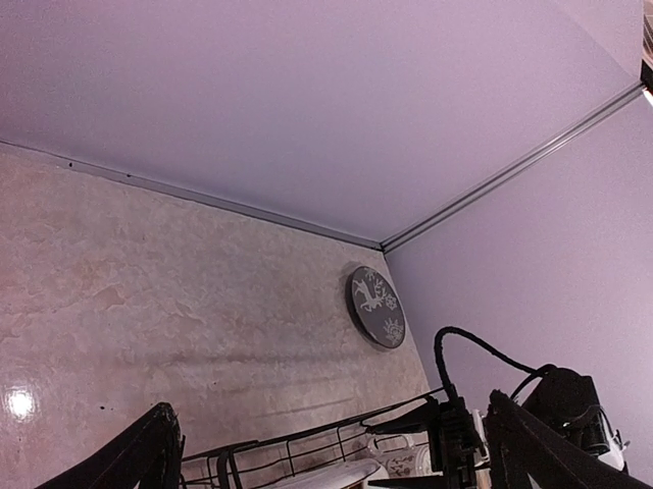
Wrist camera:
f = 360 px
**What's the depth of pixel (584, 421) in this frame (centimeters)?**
24.5 cm or so.

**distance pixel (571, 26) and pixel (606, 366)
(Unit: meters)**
I'd say 0.767 m.

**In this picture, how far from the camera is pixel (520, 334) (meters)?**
Approximately 0.835 m.

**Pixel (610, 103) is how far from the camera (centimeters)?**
It's about 70.4 cm away.

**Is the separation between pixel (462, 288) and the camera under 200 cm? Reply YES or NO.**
YES.

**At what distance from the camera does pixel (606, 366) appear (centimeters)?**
It's 66.9 cm away.

